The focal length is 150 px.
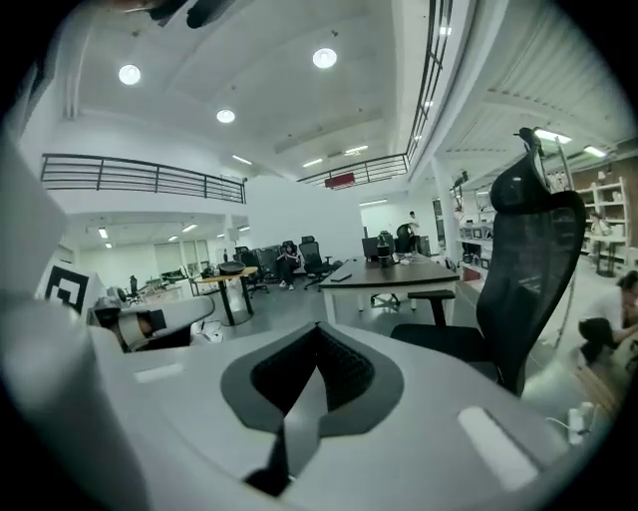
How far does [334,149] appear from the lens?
6397mm

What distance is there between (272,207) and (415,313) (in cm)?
433.3

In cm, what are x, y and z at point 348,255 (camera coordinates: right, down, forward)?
(73.6, 10.9, 382.4)

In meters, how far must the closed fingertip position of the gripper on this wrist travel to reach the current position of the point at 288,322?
1.968

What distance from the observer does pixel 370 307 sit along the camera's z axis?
75.14 inches

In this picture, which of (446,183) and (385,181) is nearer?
(446,183)

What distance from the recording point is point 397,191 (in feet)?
14.203

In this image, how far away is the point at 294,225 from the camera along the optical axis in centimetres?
417.3

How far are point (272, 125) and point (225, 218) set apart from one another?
371.7 centimetres

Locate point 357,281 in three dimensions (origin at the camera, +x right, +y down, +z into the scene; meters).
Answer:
(0.218, 0.181, 0.850)

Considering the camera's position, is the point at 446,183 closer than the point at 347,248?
Yes

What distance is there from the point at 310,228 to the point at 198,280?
2907 millimetres

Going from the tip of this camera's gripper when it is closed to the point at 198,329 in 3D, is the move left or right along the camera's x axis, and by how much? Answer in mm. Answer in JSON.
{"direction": "left", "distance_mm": 1736}

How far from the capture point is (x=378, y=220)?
529.4 cm

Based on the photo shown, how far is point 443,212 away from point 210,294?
18.515 feet

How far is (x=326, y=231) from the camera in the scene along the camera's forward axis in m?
3.935

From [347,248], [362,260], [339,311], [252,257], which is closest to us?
[362,260]

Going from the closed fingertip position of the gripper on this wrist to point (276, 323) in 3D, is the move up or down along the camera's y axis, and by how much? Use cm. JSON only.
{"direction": "down", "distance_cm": 90.6}

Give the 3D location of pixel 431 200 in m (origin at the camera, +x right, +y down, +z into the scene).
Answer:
(4.066, -1.848, 4.628)

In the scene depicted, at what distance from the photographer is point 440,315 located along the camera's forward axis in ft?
1.994

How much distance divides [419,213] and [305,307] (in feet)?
16.814

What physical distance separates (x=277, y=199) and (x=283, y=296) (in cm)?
288.6

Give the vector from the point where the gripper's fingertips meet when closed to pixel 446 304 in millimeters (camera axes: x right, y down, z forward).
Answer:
(675, 234, 528)

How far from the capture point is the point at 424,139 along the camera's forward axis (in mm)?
2073

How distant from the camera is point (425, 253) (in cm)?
490.6

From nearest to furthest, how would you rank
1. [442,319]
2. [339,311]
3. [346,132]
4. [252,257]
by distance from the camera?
[442,319]
[339,311]
[252,257]
[346,132]
